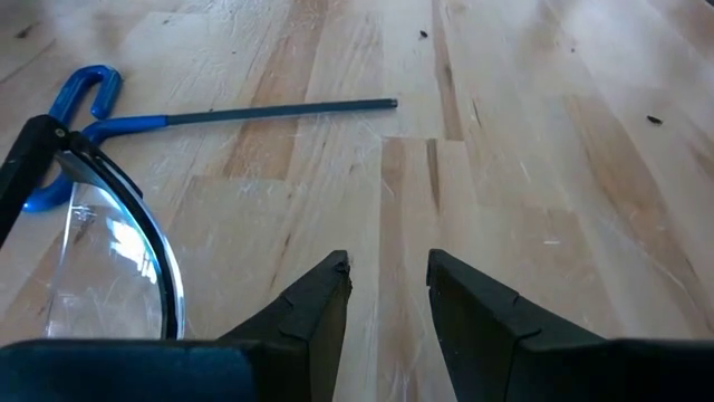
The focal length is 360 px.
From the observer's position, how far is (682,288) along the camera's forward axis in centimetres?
13.5

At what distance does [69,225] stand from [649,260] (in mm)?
232

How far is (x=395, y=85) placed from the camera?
21.3 cm

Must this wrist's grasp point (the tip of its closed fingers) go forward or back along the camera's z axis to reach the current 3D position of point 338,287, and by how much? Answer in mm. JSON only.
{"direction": "back", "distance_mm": 30}

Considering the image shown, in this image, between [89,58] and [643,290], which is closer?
[643,290]

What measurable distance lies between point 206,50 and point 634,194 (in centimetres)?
25.5

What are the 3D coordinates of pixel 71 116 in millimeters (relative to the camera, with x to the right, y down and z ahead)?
(-151, -46, 187)

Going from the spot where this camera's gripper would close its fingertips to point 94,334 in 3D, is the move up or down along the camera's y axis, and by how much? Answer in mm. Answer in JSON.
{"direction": "down", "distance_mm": 23}

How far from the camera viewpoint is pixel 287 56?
0.231 m

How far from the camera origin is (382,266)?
13.7 centimetres

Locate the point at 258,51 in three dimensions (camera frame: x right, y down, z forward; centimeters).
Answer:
(-6.6, -9.9, 23.4)

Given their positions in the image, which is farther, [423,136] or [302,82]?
[302,82]

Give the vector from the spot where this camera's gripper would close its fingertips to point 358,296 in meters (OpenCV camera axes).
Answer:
(-0.010, 0.014, 0.019)

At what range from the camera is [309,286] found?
78 millimetres

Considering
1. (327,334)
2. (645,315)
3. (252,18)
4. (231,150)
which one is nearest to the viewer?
(327,334)

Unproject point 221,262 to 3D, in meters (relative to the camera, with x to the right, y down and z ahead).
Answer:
(-0.052, 0.022, 0.135)

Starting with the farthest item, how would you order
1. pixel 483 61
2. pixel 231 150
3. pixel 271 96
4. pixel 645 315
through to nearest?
pixel 483 61, pixel 271 96, pixel 231 150, pixel 645 315

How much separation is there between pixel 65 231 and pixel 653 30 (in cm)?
38.6

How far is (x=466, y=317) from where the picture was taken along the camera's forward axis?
0.252 feet

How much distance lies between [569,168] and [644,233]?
42mm

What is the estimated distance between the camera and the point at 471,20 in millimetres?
271

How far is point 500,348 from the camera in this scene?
64 mm

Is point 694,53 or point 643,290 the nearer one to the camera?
point 643,290

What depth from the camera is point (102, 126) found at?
0.174 meters

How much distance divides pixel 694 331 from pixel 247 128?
0.202 meters

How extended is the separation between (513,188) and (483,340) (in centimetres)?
11.1

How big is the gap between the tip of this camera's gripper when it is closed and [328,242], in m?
0.040
